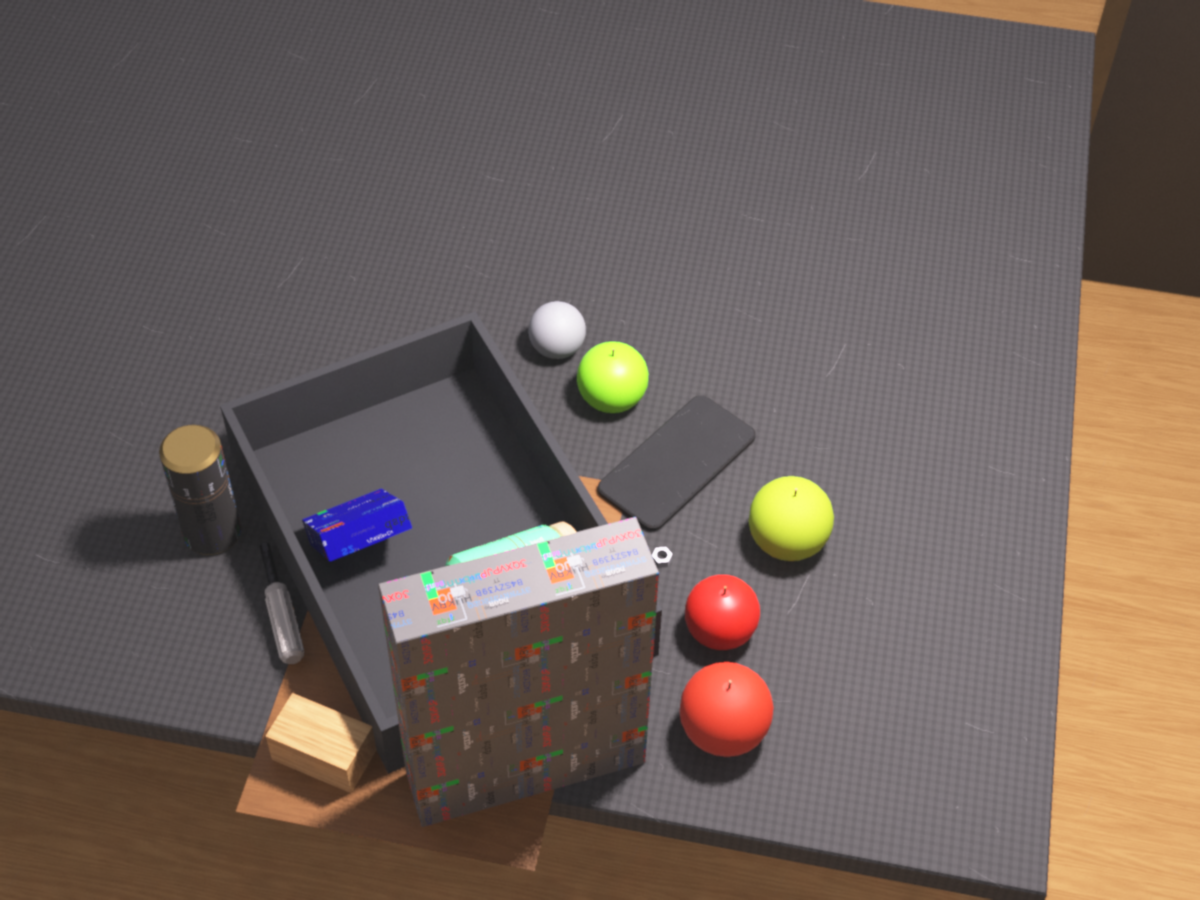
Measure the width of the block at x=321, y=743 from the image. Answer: 0.06 m
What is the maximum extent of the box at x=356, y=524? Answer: 0.09 m
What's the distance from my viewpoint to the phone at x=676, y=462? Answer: 1.75 m
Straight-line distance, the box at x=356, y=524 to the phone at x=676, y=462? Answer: 0.32 m
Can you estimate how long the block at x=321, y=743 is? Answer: 0.09 m
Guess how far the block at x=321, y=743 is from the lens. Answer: 1.52 m
